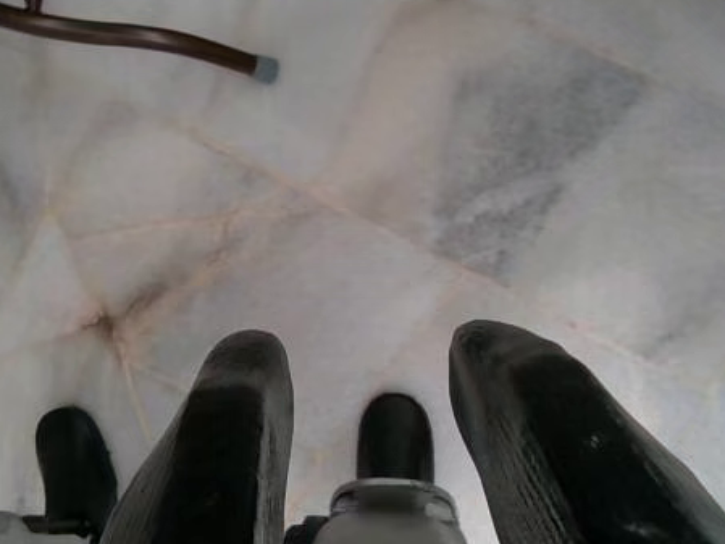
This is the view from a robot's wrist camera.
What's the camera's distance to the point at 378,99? 68.5cm.
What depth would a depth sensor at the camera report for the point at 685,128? 66.0cm.
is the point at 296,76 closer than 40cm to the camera No.
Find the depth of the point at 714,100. 66.1cm.
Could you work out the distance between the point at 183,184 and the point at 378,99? 22.7cm.
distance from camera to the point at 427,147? 67.5cm.
